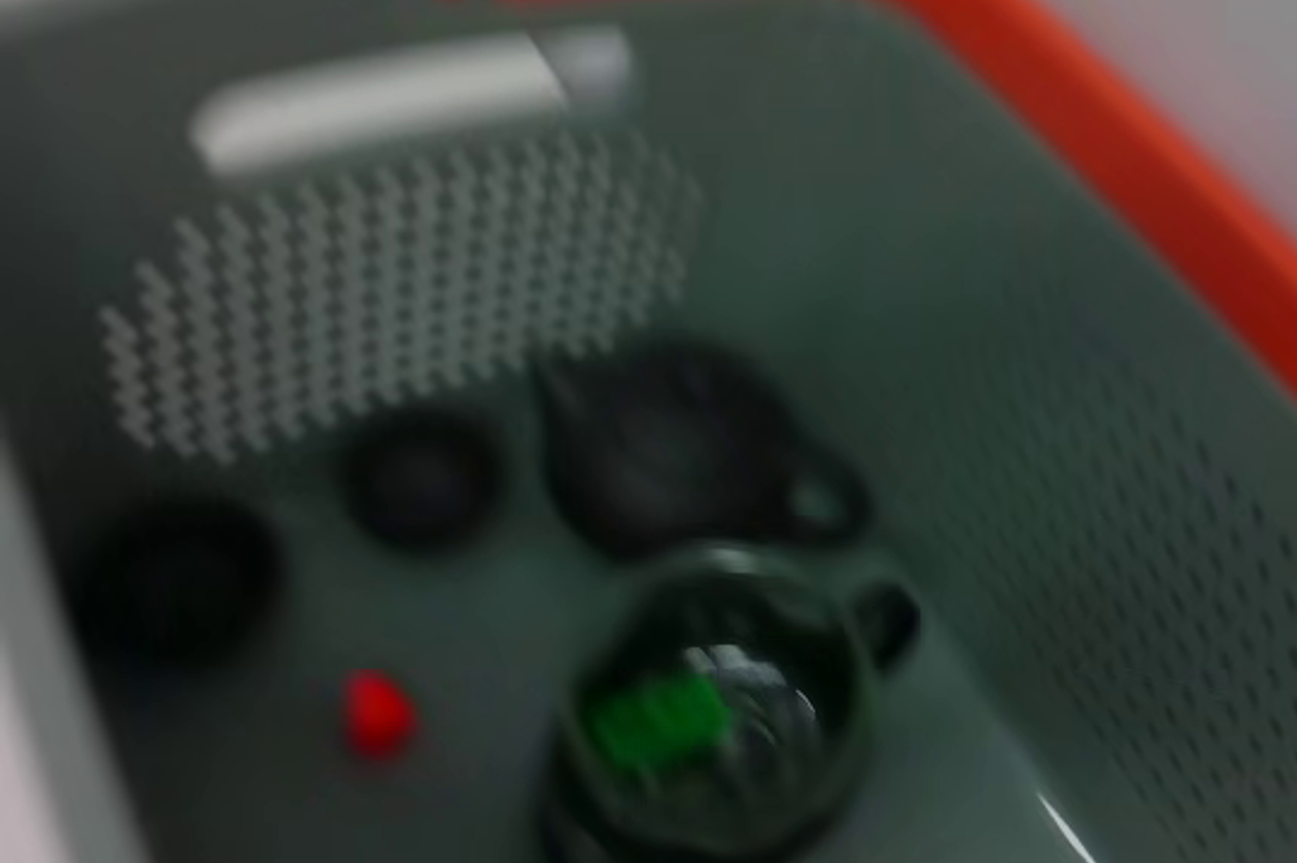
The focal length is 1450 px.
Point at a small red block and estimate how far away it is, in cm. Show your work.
Pixel: (370, 710)
Opposite edges: (379, 672), (379, 758)
Apparent size = 758 - 672 = 86 px
True size: about 2.5 cm
Distance = focal length * true size / apparent size = 1450 * 2.5 / 86 = 42.2 cm
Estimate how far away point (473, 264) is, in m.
0.408
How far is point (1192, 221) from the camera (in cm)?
34.0
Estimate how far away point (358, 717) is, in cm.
39.9
